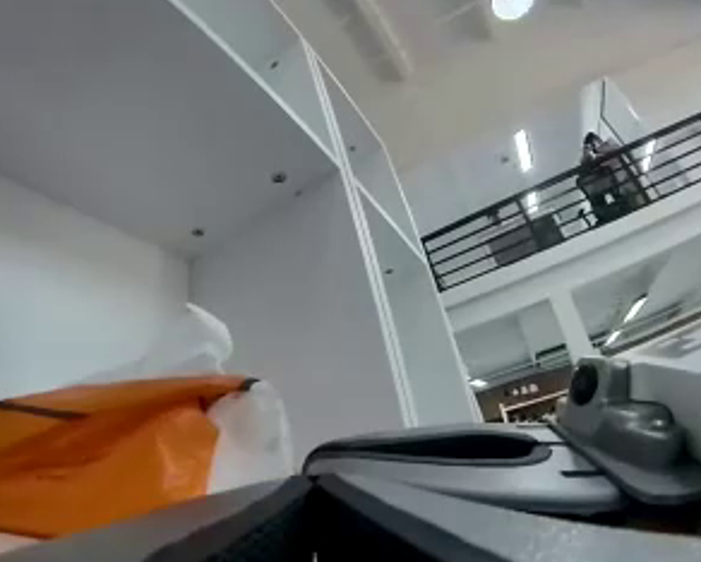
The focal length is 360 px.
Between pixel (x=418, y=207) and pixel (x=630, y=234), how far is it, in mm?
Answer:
About 2757 millimetres apart.
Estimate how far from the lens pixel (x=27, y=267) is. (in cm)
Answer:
About 26 centimetres from the camera.
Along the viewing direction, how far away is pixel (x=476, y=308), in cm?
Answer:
Roughly 381 centimetres from the viewpoint.
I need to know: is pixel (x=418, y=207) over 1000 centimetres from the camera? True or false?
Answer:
False
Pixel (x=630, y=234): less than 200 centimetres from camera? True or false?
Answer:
False
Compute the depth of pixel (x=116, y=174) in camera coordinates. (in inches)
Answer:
Somewhere near 12 inches.
